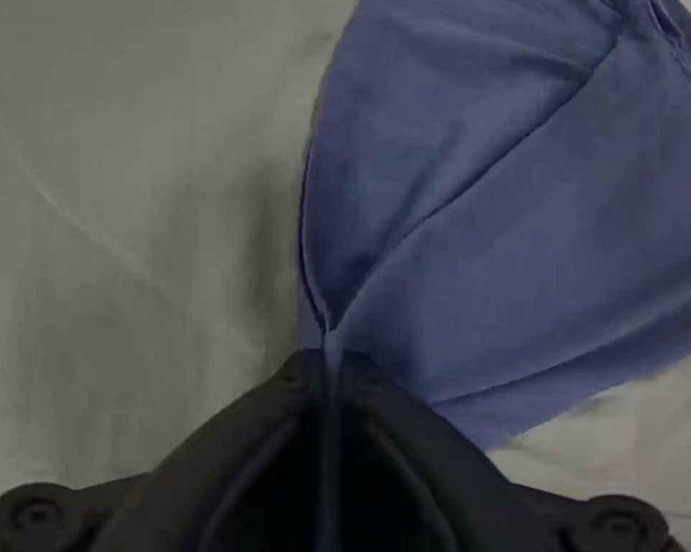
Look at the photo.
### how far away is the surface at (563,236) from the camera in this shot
around 16.8 cm

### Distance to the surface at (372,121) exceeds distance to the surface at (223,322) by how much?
around 3.3 cm

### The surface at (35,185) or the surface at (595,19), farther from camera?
the surface at (595,19)

